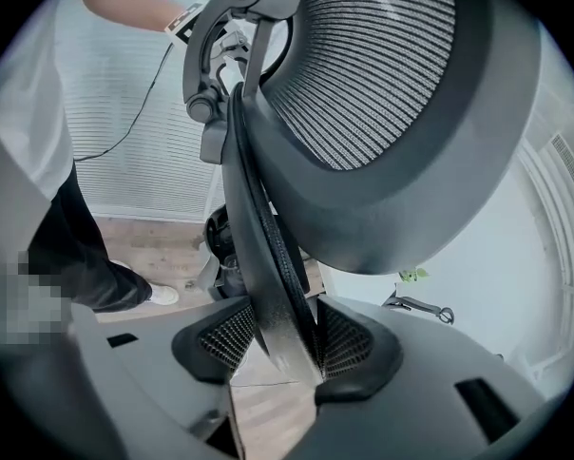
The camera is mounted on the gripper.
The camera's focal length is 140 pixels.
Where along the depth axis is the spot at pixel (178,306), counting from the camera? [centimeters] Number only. 71.8
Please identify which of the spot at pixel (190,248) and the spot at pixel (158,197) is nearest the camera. spot at pixel (158,197)
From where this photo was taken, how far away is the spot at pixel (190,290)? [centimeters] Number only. 81.0
